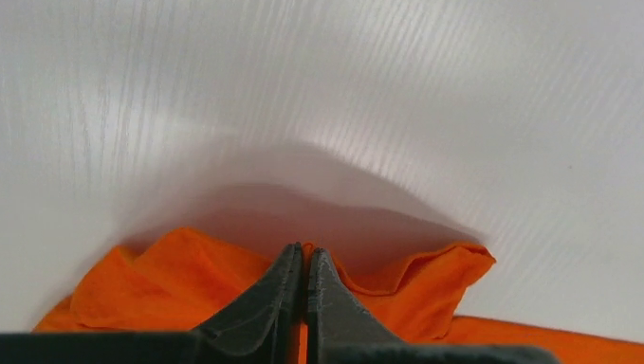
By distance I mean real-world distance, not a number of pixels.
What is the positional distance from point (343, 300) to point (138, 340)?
0.064 metres

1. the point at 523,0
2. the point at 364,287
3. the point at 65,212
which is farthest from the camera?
the point at 364,287

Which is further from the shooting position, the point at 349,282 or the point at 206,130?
the point at 349,282

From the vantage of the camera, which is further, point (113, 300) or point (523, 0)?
point (113, 300)

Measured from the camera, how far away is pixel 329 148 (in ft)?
0.582

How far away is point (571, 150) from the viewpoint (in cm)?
18.9

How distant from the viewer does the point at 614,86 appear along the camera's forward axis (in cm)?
17.4

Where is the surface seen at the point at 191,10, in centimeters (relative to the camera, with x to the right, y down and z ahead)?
(-4.6, -6.1, 14.5)

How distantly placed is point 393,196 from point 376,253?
35 mm

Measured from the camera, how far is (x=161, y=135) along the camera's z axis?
0.168m

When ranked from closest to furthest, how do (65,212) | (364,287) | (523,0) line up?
1. (523,0)
2. (65,212)
3. (364,287)

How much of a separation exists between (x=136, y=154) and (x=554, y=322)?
0.854 ft

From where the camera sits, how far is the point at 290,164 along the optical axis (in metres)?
0.180

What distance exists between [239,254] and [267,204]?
0.028 metres

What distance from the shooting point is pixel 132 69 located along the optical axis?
154 millimetres

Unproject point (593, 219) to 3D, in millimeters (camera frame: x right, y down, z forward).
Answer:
(144, 20, 212)

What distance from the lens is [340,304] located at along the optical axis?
90mm

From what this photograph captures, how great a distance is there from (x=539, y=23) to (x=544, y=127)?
4.7 centimetres

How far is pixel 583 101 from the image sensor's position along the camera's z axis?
176 mm

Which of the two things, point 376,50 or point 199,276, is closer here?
point 376,50

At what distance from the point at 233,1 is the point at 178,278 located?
0.404 ft

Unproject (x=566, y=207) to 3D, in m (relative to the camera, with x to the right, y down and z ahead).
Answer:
(0.126, 0.013, 0.206)

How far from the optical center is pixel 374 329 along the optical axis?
0.077 m
